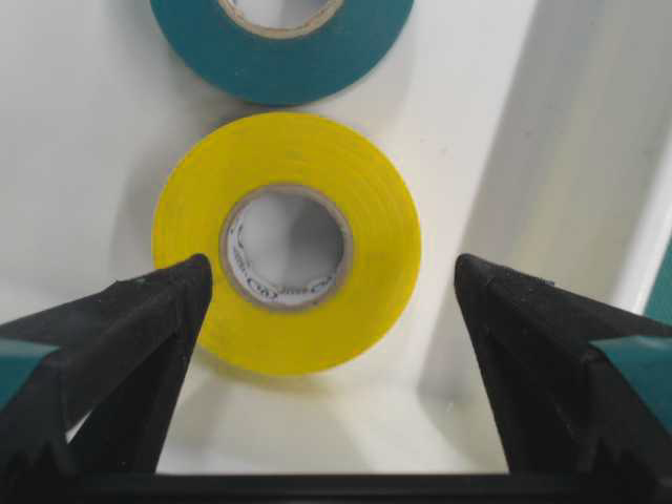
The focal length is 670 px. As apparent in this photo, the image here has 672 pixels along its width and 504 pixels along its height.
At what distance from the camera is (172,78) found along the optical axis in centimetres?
19.9

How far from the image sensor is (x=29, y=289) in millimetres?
210

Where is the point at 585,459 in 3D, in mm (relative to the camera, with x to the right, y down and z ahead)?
(36, 30, 97)

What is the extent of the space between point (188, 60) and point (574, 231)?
11.4cm

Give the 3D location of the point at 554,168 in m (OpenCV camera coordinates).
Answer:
(0.063, -0.024, 0.192)

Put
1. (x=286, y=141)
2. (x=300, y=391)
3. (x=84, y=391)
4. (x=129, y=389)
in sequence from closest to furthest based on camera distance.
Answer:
(x=84, y=391), (x=129, y=389), (x=286, y=141), (x=300, y=391)

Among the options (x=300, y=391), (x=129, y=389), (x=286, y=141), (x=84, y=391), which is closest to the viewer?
(x=84, y=391)

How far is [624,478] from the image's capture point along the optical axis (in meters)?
0.087

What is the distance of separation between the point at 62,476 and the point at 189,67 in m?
0.117

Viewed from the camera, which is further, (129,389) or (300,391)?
(300,391)

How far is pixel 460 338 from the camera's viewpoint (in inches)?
8.27

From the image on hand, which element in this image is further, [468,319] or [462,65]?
[462,65]

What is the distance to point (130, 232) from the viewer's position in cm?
20.9

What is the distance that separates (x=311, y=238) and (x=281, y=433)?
58 mm

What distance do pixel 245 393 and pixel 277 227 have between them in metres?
0.051

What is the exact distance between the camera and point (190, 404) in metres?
0.192

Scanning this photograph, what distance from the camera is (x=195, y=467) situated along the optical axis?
17.5 cm

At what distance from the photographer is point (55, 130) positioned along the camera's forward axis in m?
0.203

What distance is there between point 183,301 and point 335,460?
7.1 cm

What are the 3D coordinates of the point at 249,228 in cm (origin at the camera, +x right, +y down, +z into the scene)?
(-2.6, -0.7, 20.7)

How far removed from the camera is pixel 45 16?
0.197m

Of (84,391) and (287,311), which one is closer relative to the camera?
(84,391)

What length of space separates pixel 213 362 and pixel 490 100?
0.115 m
